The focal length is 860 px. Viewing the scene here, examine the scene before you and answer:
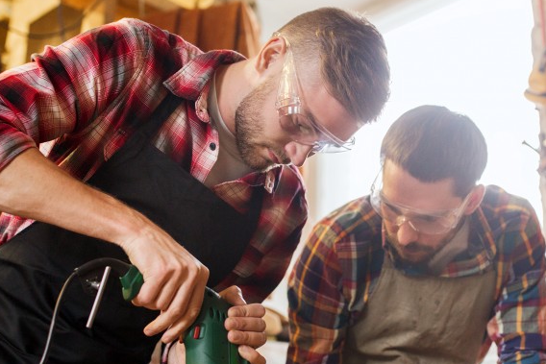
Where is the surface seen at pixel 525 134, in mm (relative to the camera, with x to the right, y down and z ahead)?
(1222, -230, 4106)

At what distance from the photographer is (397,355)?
2.29 metres

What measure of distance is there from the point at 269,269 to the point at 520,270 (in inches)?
26.4

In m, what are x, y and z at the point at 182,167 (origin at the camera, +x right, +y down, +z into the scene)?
(-0.19, -0.03, 1.84)

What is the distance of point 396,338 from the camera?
7.50ft

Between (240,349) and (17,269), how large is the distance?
45 centimetres

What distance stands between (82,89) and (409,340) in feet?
3.61

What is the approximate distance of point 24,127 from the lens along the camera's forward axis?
1.59 metres

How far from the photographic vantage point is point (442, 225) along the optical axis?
2.12 m

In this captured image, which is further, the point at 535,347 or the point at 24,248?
the point at 535,347

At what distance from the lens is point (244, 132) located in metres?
1.86

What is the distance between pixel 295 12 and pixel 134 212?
438cm

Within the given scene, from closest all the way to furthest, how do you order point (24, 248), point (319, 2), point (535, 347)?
point (24, 248), point (535, 347), point (319, 2)

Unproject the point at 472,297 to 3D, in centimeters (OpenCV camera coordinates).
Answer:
(53, 31, 226)

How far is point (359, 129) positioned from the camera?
74.3 inches

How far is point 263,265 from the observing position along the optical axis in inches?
81.4

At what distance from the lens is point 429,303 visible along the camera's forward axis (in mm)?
2274

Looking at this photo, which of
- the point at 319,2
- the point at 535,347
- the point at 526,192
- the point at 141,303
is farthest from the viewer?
the point at 319,2

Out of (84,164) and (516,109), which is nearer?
(84,164)

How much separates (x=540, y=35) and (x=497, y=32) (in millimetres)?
469

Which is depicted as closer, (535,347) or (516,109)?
(535,347)

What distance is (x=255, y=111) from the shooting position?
6.04 feet

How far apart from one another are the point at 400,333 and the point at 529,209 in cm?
49
